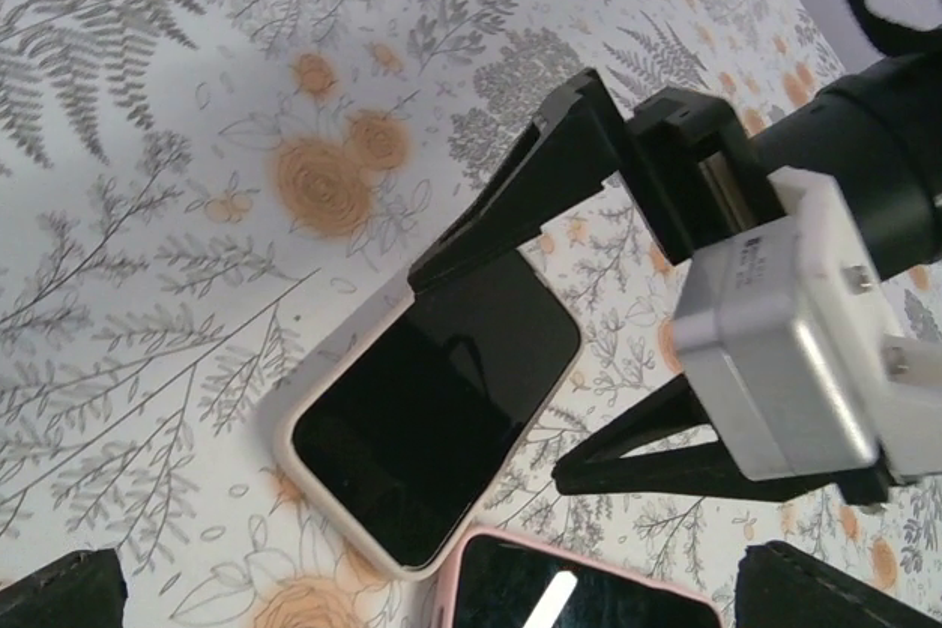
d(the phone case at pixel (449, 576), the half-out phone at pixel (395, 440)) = 52 mm.
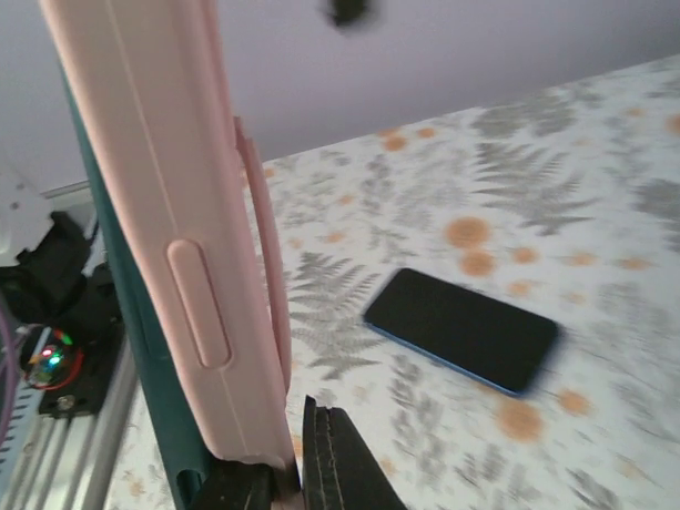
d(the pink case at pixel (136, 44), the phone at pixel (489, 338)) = 373 mm.
